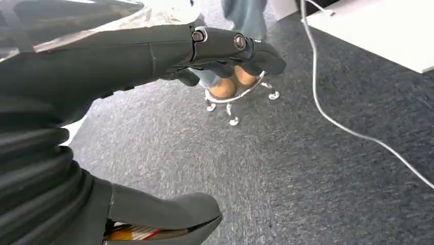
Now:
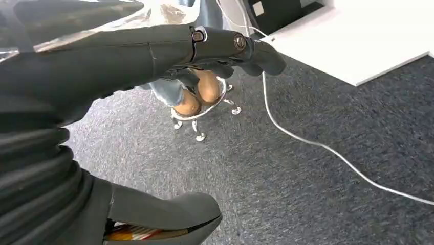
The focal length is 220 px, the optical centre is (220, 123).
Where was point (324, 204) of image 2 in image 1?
[371, 206]
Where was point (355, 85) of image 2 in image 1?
[420, 72]
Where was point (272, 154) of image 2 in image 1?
[312, 145]
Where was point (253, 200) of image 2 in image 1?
[288, 192]
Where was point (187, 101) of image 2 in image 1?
[223, 83]
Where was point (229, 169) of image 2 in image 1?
[263, 157]
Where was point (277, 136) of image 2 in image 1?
[319, 125]
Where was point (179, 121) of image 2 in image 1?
[213, 103]
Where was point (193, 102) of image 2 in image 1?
[228, 85]
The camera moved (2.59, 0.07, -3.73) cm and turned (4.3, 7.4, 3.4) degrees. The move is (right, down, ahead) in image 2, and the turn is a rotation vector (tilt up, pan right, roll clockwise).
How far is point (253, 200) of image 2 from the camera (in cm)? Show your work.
Same point in image 1: (288, 192)
Lens distortion: small
Corrected for the turn = (288, 192) rotated by (-4.3, -7.4, -3.4) degrees = (264, 205)
Parallax in x = 264 - 253 = 11 px
Pixels from centre = 264 - 220 = 44 px
Depth = (focal length * move right - pixels from centre * move ahead) / parallax = (220 * 2.59 - 44 * (-3.73)) / 11 = (569.8 - (-164.12)) / 11 = 733.92 / 11 = 66.7 cm
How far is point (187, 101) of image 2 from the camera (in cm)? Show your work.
Same point in image 1: (223, 83)
Lens distortion: small
Corrected for the turn = (223, 83) rotated by (-4.3, -7.4, -3.4) degrees = (193, 100)
Parallax in x = 193 - 187 = 6 px, too small to triangulate
Depth ~ 96.7 cm
